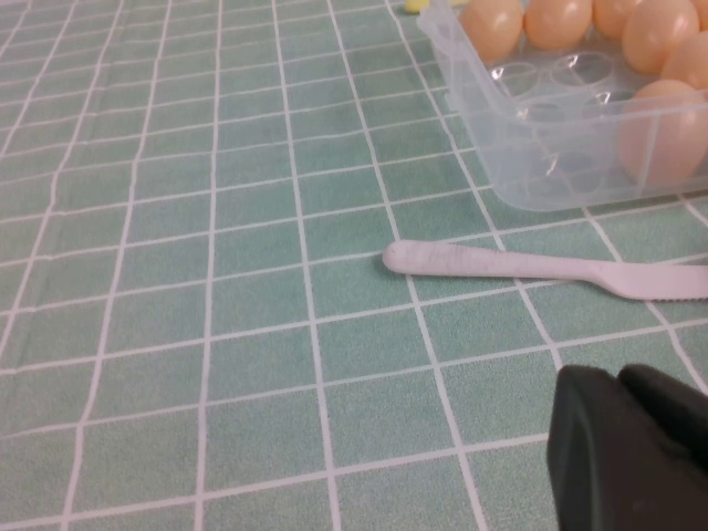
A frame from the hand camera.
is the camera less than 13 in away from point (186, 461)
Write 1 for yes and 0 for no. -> 1
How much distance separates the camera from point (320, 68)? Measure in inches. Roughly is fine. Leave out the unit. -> 20
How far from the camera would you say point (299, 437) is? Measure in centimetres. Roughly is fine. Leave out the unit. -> 26
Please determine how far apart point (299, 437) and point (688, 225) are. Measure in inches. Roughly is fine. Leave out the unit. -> 8
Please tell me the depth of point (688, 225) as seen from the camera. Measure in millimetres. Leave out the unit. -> 324
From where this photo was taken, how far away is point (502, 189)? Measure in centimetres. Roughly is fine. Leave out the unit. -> 35
